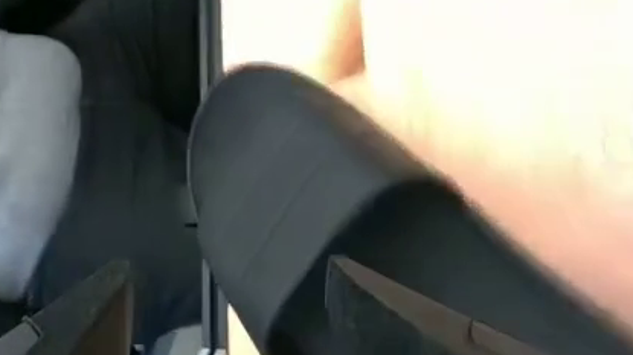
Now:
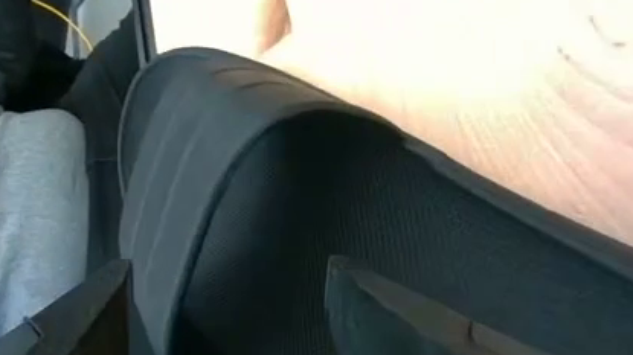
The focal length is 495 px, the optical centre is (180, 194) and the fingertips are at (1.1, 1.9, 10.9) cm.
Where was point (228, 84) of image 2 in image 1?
[338, 129]
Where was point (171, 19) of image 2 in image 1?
[243, 24]
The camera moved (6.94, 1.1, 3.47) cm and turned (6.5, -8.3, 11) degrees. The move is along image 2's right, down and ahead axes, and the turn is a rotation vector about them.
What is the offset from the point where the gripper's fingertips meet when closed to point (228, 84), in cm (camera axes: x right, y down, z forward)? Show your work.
Match in image 1: (338, 129)
Lens distortion: small
Corrected for the turn = (338, 129) rotated by (-6.5, 8.3, -11) degrees = (408, 146)
Shift in x = 408 - 228 = 180 px
Pixels from centre = 408 - 180 = 228 px
Depth = (focal length * move right - pixels from centre * move ahead) / shift = (495 * 6.94 - 228 * 3.47) / 180 = (3435.3 - 791.16) / 180 = 2644.14 / 180 = 14.7 cm
Right of the camera = (x - centre x) * depth / focal length = (228 - 180) * 14.7 / 495 = 1.4 cm
Down from the camera = (y - centre y) * depth / focal length = (84 - 194) * 14.7 / 495 = -3.3 cm
From the fingertips = (right, down, depth) - fingertips = (1.4, -3.3, 14.7) - (1.1, 1.9, 10.9) = (0.3, -5.2, 3.8) cm
Would the fingertips close on that exact spot? no
